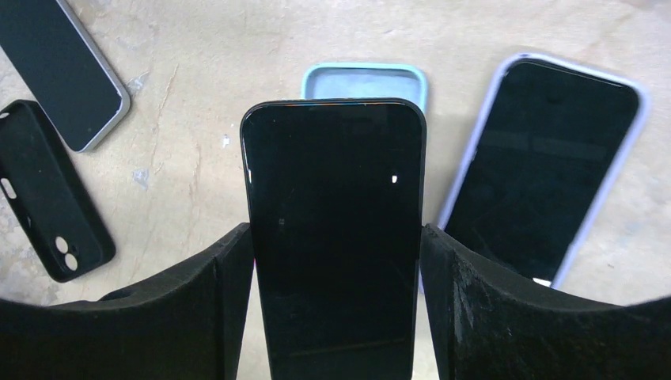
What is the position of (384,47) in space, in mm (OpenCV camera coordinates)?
(25, -89, 207)

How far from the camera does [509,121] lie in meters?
0.19

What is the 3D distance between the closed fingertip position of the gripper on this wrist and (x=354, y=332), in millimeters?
46

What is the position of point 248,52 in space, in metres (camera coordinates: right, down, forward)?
(-0.062, -0.096, 0.229)

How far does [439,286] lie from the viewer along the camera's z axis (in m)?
0.12

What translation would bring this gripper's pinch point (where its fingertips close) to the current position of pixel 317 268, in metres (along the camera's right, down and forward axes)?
(-0.008, 0.015, -0.006)

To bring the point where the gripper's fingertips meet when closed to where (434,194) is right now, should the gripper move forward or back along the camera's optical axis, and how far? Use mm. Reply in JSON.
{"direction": "forward", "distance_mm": 66}

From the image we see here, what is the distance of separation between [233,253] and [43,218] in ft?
0.97

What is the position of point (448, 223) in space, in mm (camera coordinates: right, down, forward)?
(63, 17, 205)

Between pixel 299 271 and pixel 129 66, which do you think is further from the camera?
pixel 129 66

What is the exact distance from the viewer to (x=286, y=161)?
13.2cm

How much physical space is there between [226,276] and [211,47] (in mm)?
188

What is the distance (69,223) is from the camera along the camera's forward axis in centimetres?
29.4

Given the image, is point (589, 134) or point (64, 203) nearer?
point (589, 134)

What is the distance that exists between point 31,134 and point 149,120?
0.12m

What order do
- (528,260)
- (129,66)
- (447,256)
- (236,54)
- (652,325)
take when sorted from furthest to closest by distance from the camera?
1. (129,66)
2. (236,54)
3. (528,260)
4. (447,256)
5. (652,325)

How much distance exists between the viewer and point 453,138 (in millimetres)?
207

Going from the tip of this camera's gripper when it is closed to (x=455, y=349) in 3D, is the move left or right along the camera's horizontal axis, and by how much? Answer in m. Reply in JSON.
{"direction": "right", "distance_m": 0.035}

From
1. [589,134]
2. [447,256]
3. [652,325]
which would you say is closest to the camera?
[652,325]

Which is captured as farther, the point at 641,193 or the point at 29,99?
the point at 29,99

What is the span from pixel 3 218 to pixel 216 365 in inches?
14.38

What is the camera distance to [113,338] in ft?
0.18

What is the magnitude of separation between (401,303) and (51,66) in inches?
12.21

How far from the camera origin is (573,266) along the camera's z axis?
0.668 ft

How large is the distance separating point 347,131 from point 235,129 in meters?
0.14

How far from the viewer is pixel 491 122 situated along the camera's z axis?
188 millimetres

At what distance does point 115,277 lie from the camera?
0.30 m
